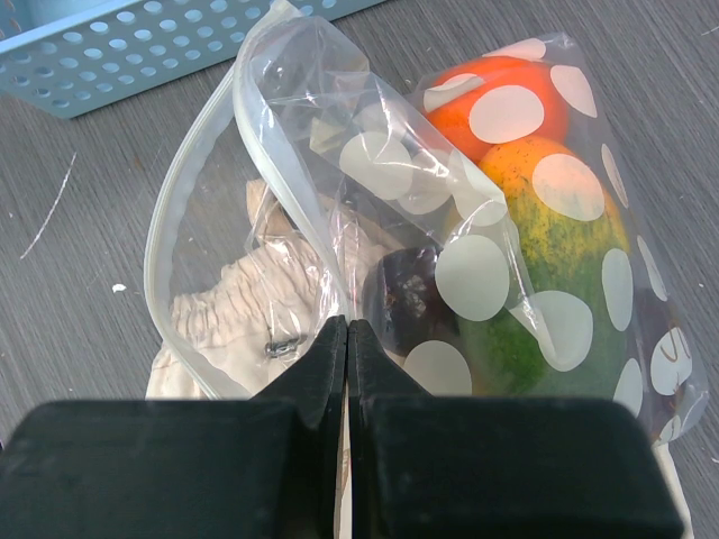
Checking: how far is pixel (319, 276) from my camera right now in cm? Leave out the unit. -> 23.6
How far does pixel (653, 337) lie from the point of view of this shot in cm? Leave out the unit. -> 17.8
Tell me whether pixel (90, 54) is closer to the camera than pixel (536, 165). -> Nope.
